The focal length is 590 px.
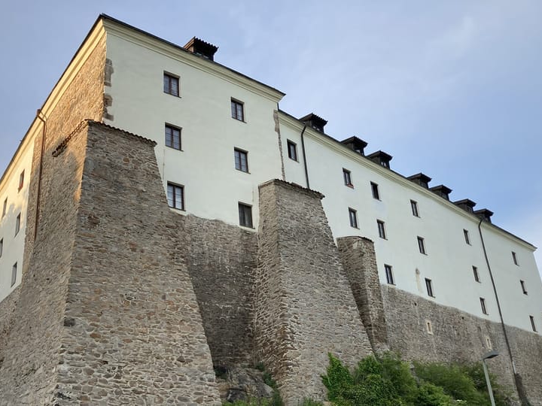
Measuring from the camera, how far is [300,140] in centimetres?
2570

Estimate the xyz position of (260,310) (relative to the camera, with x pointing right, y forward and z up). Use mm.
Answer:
(-352, 19206, -3469)

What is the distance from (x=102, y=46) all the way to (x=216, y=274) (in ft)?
27.8

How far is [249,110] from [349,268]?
24.7 feet

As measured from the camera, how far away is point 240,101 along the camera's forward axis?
2290cm

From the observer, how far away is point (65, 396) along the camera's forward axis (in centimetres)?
1255

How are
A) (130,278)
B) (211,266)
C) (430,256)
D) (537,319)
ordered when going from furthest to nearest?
1. (537,319)
2. (430,256)
3. (211,266)
4. (130,278)

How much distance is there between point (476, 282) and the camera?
114ft

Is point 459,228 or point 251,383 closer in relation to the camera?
point 251,383

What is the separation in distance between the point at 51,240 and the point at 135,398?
5.27 meters

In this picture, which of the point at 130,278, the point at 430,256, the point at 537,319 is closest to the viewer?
the point at 130,278

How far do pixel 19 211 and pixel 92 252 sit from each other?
1069cm

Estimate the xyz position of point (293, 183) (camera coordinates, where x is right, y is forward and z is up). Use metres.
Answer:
(0.92, 23.74, 0.80)

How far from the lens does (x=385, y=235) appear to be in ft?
94.1

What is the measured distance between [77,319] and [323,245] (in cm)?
1017

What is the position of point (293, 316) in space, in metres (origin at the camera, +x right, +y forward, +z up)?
(0.69, 18.48, -3.53)

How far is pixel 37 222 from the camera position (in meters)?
21.0

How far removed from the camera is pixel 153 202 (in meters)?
16.6

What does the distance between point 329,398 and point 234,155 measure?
9034 millimetres

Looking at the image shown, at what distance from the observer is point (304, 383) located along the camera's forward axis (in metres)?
17.2

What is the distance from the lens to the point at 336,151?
27.8 m

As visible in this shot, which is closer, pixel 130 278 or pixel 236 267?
pixel 130 278

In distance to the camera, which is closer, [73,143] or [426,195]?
[73,143]
